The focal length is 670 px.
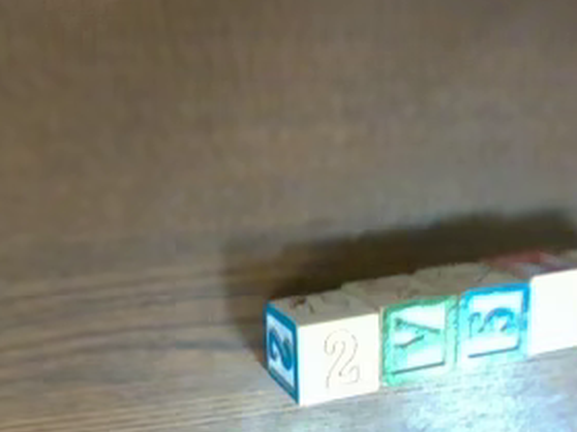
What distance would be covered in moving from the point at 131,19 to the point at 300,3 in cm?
5.9

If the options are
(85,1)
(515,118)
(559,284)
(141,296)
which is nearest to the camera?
(85,1)

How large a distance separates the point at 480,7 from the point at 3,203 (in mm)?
186

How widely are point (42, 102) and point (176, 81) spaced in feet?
0.15

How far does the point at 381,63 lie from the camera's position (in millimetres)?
254

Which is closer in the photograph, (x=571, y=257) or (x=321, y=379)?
(x=321, y=379)

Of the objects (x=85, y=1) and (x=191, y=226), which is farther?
(x=191, y=226)

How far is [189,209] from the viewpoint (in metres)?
0.23

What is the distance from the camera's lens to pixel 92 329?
225mm

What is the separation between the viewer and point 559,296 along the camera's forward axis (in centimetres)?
26.1

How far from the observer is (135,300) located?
230mm

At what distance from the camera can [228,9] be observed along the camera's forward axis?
228 mm

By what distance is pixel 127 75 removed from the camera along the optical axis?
0.22 metres

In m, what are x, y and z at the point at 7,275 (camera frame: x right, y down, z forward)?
(-0.093, 0.020, 0.211)

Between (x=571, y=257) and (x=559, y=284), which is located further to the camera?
(x=571, y=257)

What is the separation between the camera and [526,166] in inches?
11.27

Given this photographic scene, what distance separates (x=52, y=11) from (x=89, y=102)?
0.03m

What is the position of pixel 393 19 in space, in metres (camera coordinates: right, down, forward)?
(0.036, -0.069, 0.253)

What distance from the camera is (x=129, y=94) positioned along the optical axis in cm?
21.9

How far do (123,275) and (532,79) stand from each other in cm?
17.4

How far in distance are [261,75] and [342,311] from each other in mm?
85

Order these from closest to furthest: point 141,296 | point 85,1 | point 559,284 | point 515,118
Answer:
point 85,1 < point 141,296 < point 559,284 < point 515,118

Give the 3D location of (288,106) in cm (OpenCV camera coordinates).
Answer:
(-0.1, -3.8, 24.2)
